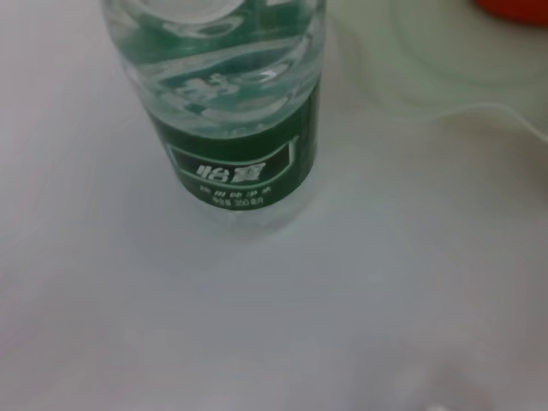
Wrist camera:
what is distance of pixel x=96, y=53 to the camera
Its depth is about 26.4cm.

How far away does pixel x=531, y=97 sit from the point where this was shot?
About 24.5cm from the camera.

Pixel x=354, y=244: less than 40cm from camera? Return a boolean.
true

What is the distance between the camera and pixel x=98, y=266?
It's roughly 21.9cm from the lens.

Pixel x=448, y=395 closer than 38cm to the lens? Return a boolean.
true

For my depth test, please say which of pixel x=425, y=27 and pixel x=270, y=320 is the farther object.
Looks like pixel x=425, y=27.

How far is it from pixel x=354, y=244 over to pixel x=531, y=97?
Looks like 11.2cm.

